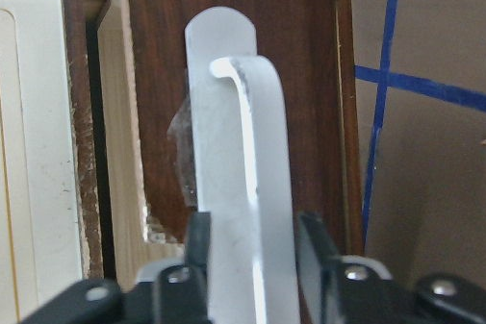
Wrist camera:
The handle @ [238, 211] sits 1 cm from the gripper's fingertips.
